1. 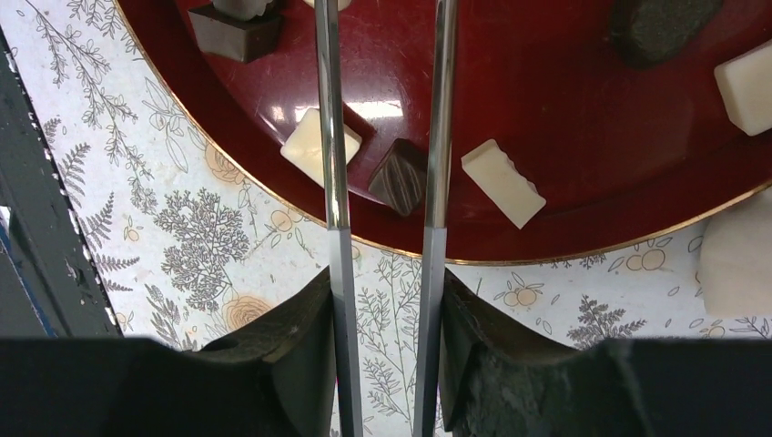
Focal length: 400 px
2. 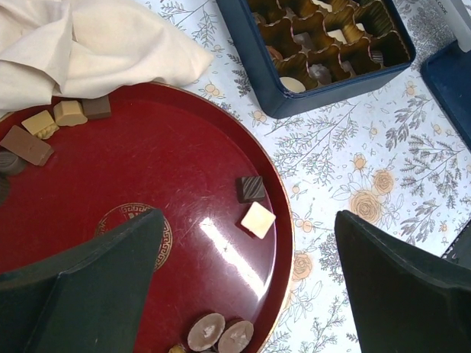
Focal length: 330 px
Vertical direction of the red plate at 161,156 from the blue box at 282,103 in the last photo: down
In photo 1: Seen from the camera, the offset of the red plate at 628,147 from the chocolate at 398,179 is 9.3 cm right, 1.2 cm up and 1.2 cm back.
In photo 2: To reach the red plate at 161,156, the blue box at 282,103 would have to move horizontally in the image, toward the left.
